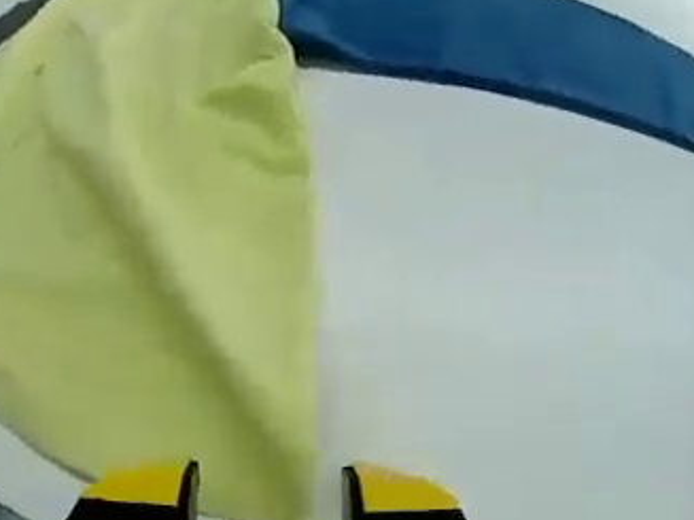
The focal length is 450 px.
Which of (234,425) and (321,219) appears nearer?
(234,425)

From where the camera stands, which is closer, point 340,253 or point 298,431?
point 298,431

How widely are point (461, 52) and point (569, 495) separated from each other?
194 millimetres

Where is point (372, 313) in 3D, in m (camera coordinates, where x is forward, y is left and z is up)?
(0.146, -0.009, -0.017)

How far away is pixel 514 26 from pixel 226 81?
0.519 ft

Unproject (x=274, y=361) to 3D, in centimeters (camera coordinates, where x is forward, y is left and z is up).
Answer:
(13.5, 2.2, -3.1)

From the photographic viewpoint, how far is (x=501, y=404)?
0.425 ft

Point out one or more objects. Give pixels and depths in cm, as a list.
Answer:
- blue sleeve (540,54): 20.0 cm

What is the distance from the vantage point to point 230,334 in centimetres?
13.7

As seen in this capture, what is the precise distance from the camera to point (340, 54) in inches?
7.98

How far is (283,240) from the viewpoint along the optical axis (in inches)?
6.23

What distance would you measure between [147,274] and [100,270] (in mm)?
25

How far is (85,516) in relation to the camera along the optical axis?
66mm

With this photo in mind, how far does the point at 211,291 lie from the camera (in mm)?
144

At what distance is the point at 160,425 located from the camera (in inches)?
5.12

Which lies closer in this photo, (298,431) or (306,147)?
(298,431)

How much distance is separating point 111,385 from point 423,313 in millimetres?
110

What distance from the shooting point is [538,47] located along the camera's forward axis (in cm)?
20.2
